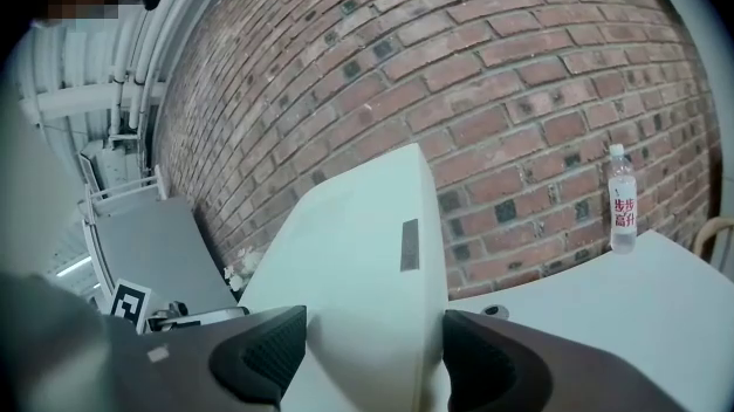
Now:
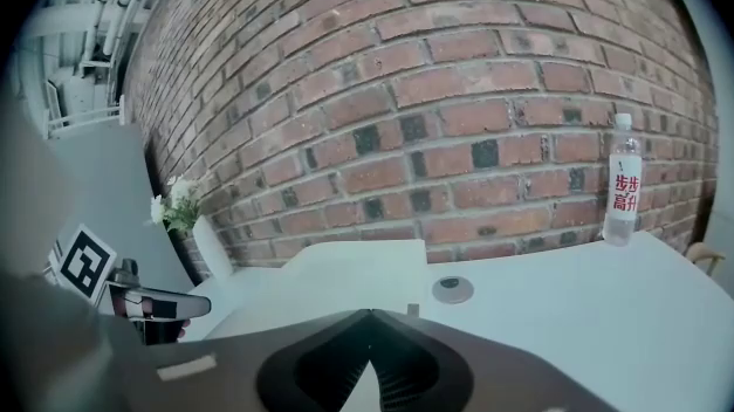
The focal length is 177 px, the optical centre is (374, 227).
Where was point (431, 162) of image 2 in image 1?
[466, 224]
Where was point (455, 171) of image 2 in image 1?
[485, 228]
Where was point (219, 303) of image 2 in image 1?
hidden
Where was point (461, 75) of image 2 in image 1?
[481, 154]
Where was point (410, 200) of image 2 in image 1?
[453, 253]
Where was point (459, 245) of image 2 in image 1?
[495, 278]
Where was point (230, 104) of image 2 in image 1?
[287, 187]
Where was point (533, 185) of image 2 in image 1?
[545, 225]
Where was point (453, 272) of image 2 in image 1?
[493, 301]
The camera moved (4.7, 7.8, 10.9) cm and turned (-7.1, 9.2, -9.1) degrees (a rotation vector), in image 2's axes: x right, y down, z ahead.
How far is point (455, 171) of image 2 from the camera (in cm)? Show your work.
Same point in image 1: (485, 228)
Lens distortion: too large to triangulate
Depth by eye ≈ 25.7 cm
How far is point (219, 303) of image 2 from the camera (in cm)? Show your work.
Same point in image 1: hidden, so can't triangulate
Depth by eye ≈ 34.3 cm
